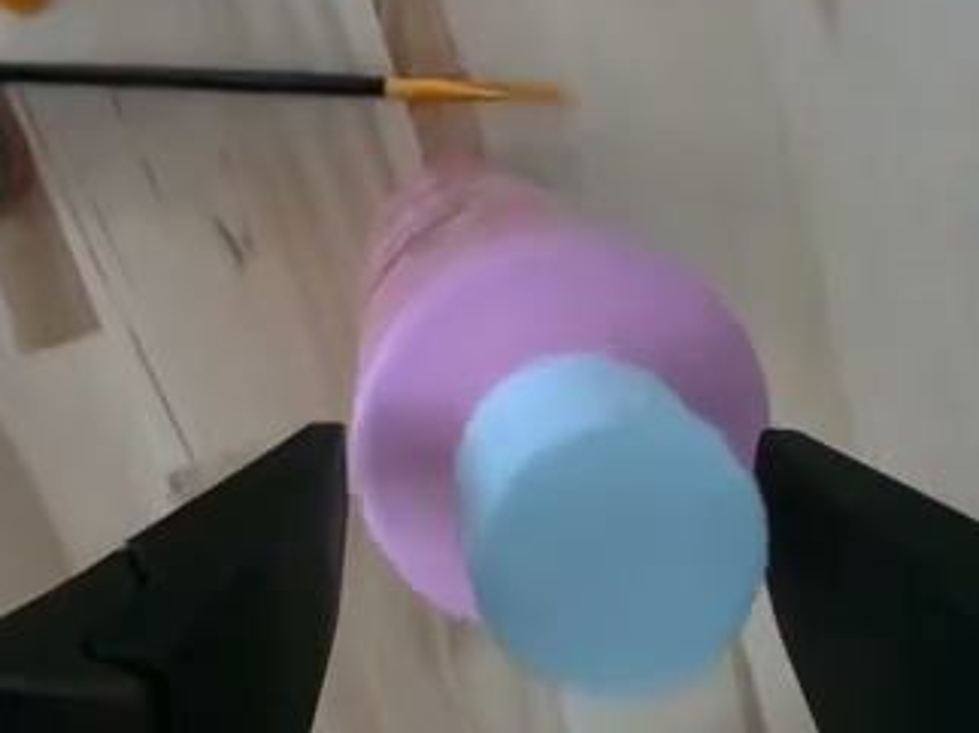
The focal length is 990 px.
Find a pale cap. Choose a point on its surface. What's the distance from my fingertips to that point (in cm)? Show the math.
Where the fingertips would meet: at (558, 491), depth ≈ 11.0 cm
Pale cap: at (537, 422), depth ≈ 8.2 cm
Forward = object depth - fingertip depth = 8.2 - 11.0 = -2.8 cm
Right of the fingertips ≈ -0.4 cm
Down from the fingertips ≈ -1.0 cm
Distance = √(forward² + right² + down²) = √((-2.8)² + (-0.4)² + (-1.0)²) = 3.0 cm
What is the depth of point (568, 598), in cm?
8.1
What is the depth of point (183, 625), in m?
0.064
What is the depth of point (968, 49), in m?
0.245
